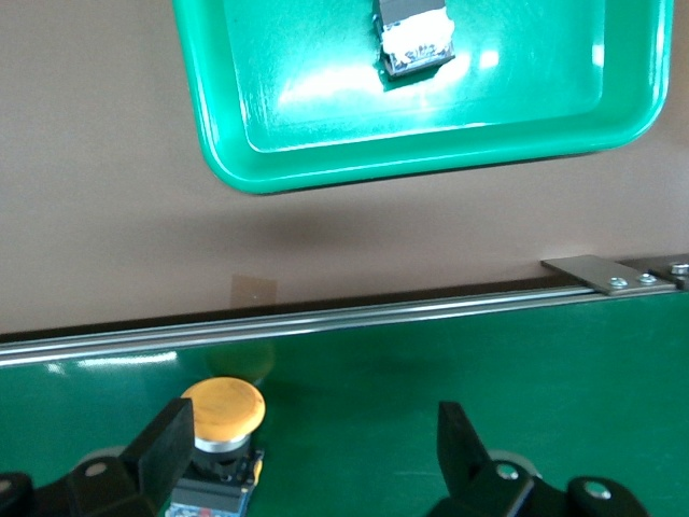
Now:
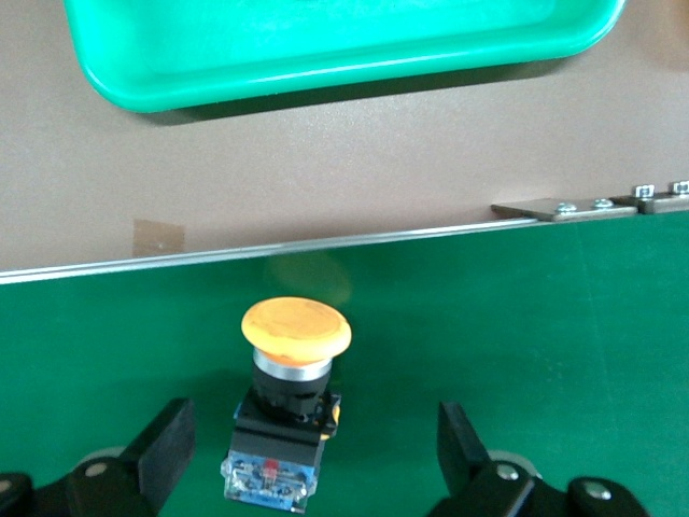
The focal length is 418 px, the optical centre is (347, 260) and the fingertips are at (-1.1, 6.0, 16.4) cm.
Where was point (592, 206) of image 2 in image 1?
[638, 280]
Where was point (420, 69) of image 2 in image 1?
[484, 159]
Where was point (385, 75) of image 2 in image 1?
[452, 165]
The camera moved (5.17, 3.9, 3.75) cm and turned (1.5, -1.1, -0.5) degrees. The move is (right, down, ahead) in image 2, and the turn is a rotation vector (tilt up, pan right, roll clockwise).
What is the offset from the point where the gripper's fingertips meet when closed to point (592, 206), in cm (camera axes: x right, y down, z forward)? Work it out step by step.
Same point in image 1: (638, 280)
Lens distortion: small
Corrected for the turn = (638, 280) rotated by (-1.5, 1.1, 0.5) degrees = (650, 294)
Shift in y = 294 - 206 = 88 px
Pixels from centre = 294 - 260 = 34 px
Depth = (focal length * move down - pixels from centre * move ahead) / shift = (418 * 3.9 - 34 * 3.75) / 88 = (1630.2 - 127.5) / 88 = 1502.7 / 88 = 17.1 cm
Right of the camera = (x - centre x) * depth / focal length = (592 - 347) * 17.1 / 418 = 10.0 cm
Down from the camera = (y - centre y) * depth / focal length = (206 - 260) * 17.1 / 418 = -2.2 cm
From the fingertips = (right, down, depth) - fingertips = (10.0, -2.2, 17.1) - (-1.1, 6.0, 16.4) = (11.1, -8.2, 0.7) cm
Between the fingers? no
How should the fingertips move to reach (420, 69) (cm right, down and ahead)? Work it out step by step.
Same point in image 1: (484, 159)
Lens distortion: small
Corrected for the turn = (484, 159) rotated by (-1.5, 1.1, 0.5) degrees = (493, 171)
Shift in y = 171 - 69 = 102 px
Pixels from centre = 171 - 260 = -89 px
Depth = (focal length * move down - pixels from centre * move ahead) / shift = (418 * 3.9 - (-89) * 3.75) / 102 = (1630.2 - (-333.75)) / 102 = 1963.95 / 102 = 19.3 cm
Right of the camera = (x - centre x) * depth / focal length = (420 - 347) * 19.3 / 418 = 3.4 cm
Down from the camera = (y - centre y) * depth / focal length = (69 - 260) * 19.3 / 418 = -8.8 cm
From the fingertips = (right, down, depth) - fingertips = (3.4, -8.8, 19.3) - (-1.1, 6.0, 16.4) = (4.5, -14.8, 2.9) cm
Between the fingers? no
